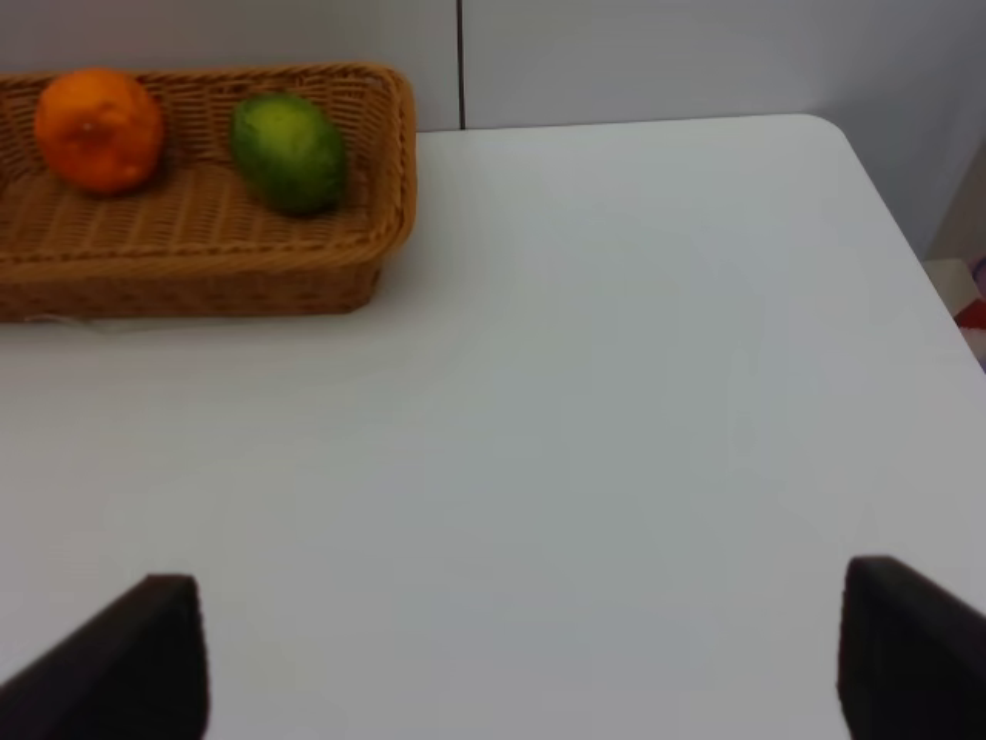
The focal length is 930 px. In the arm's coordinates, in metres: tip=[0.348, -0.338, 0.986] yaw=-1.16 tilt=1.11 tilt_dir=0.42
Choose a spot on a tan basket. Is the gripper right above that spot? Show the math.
Tan basket: at (202, 247)
Going straight down, the gripper lands: below the image
Error right in the image ≈ -0.157 m
Error up in the image ≈ 0.309 m
Image right, in the arm's axes = (cos(yaw), sin(yaw)) = (cos(-1.16), sin(-1.16)) = (0.399, -0.917)
Image up, in the arm's axes = (-sin(yaw), cos(yaw)) = (0.917, 0.399)
Move = error right * image right + error up * image up = -0.157 * (0.399, -0.917) + 0.309 * (0.917, 0.399) = (0.221, 0.267) m
Goal = tip + move = (0.348, -0.338) + (0.221, 0.267) = (0.569, -0.071) m
Distance to move = sqrt(0.221^2 + 0.267^2) = 0.347 m
Lined up (within 0.02 m)? 0.347 >= 0.02, so no
